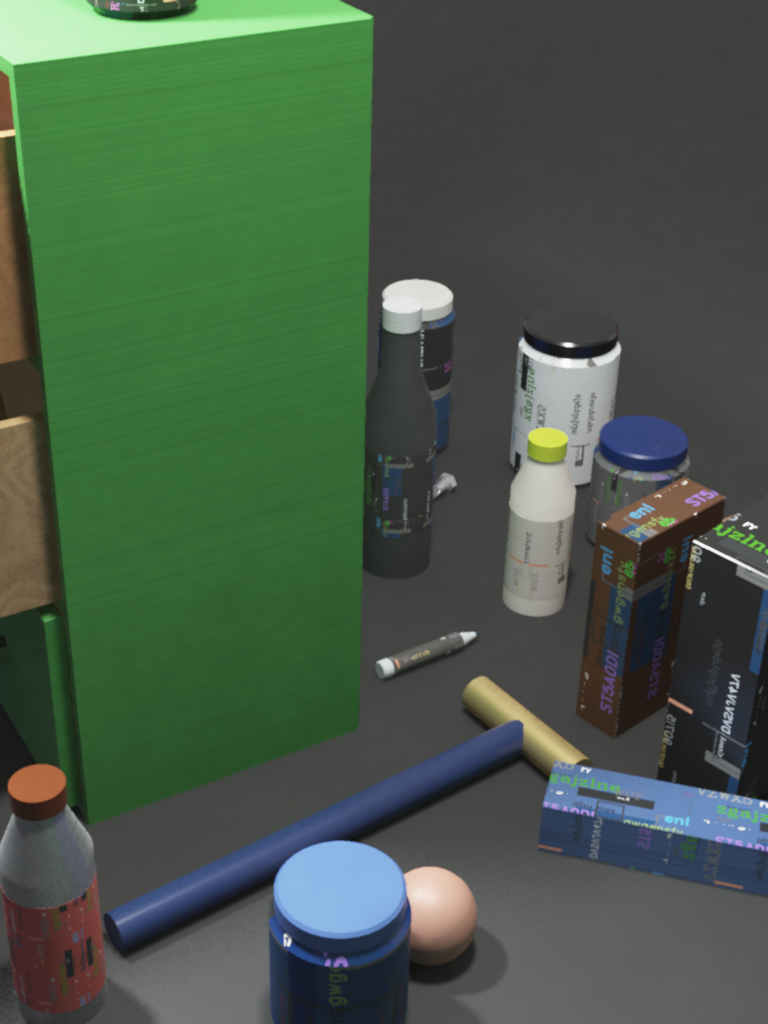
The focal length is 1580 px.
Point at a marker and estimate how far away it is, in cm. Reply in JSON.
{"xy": [423, 654], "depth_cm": 118.4}
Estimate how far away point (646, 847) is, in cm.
100.1
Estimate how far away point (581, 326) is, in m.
1.37
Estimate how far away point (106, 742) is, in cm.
101.0
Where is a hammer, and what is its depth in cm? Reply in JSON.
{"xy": [350, 814], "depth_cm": 101.8}
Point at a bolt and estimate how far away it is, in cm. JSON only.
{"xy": [444, 484], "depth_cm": 139.8}
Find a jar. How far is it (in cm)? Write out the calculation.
Location: (339, 937)
Edges: (269, 932), (410, 932)
Apparent size = 410 - 269 = 141 px
True size ≈ 7.7 cm
Depth = focal length * true size / apparent size = 1580 * 7.7 / 141 = 86.3 cm
